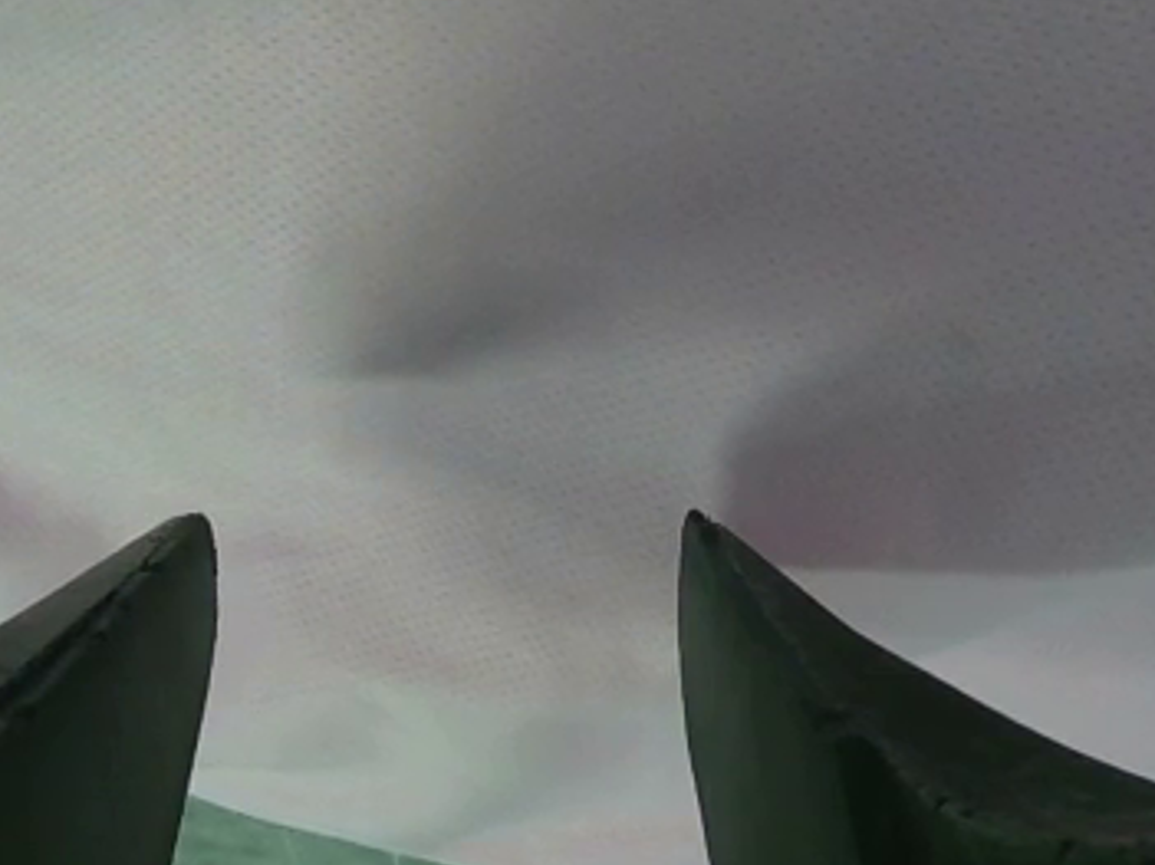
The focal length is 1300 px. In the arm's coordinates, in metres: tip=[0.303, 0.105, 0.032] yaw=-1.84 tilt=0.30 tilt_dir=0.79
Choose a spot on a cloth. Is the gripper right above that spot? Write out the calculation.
Cloth: at (429, 97)
Where the gripper would land: (488, 430)
Error right in the picture ≈ -0.005 m
Error up in the picture ≈ 0.046 m
Picture right, in the arm's axes = (cos(yaw), sin(yaw)) = (cos(-1.84), sin(-1.84)) = (-0.266, -0.964)
Picture up, in the arm's axes = (-sin(yaw), cos(yaw)) = (0.964, -0.266)
Move = error right · picture right + error up · picture up = -0.005 · (-0.266, -0.964) + 0.046 · (0.964, -0.266) = (0.046, -0.007) m
Goal = tip + move = (0.303, 0.105) + (0.046, -0.007) = (0.349, 0.098) m
Length of the move = √(0.046² + (-0.007)²) = 0.047 m
Lined up (within 0.02 m)? 0.047 ≥ 0.02, so no
